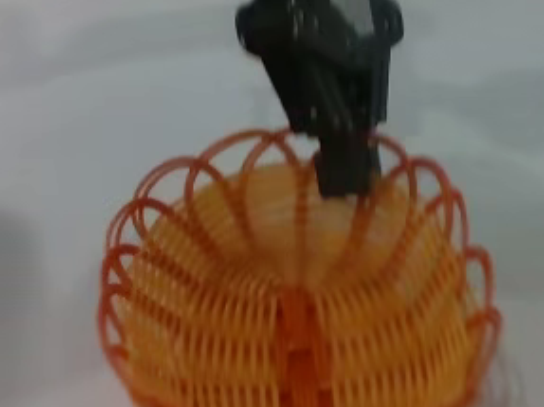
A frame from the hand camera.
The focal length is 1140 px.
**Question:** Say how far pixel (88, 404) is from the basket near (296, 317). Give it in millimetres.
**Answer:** 74 mm

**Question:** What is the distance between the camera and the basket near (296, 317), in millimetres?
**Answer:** 388 mm

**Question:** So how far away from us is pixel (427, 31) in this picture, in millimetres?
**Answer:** 646 mm

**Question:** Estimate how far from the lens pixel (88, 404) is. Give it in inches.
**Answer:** 14.6 in

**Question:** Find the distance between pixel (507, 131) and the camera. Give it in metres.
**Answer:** 0.535 m

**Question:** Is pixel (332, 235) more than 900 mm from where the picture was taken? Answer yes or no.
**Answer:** No

